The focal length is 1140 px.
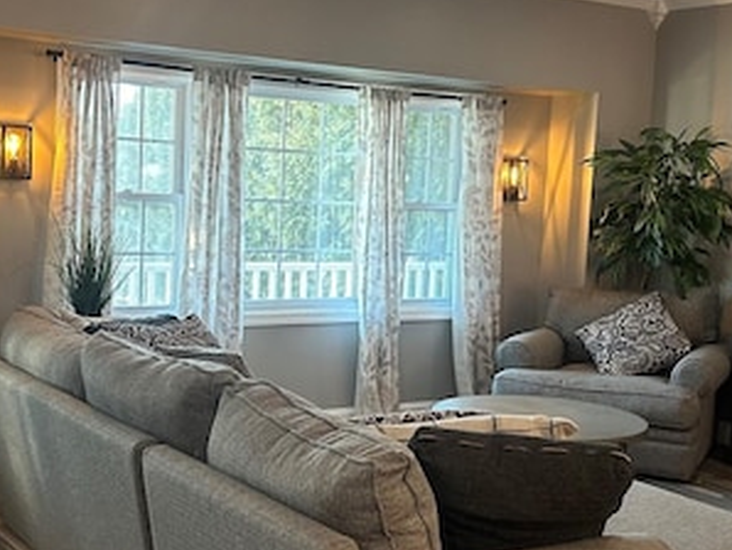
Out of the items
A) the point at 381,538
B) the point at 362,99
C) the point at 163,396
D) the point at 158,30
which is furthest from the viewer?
the point at 362,99

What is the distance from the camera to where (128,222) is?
588cm

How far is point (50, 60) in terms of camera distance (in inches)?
216

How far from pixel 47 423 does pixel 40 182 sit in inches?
80.5

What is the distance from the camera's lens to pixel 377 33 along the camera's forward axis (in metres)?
6.03

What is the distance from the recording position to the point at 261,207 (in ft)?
20.8

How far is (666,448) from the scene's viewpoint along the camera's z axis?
573 cm

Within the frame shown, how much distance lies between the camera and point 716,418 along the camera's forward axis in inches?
251

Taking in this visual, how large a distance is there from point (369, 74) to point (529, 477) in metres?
4.09

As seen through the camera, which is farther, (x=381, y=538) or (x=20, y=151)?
(x=20, y=151)

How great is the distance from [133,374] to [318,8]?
2968mm

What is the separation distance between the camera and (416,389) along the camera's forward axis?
7.01 meters

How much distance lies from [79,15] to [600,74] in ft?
10.6

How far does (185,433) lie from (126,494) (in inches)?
12.3

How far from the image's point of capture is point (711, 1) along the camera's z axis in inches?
267

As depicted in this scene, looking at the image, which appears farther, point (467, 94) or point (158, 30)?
point (467, 94)

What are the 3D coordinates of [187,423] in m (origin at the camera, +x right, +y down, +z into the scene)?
(-0.48, 0.40, 3.09)

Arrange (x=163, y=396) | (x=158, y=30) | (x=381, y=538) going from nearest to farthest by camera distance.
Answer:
(x=381, y=538) → (x=163, y=396) → (x=158, y=30)

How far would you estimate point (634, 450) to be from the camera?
5.74 m

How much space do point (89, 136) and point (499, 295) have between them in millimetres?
2809

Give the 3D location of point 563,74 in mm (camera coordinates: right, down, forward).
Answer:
(1170, -1183, 6771)

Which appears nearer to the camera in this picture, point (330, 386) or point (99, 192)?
point (99, 192)

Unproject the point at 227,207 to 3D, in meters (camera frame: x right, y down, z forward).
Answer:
(-0.73, -0.35, 6.00)
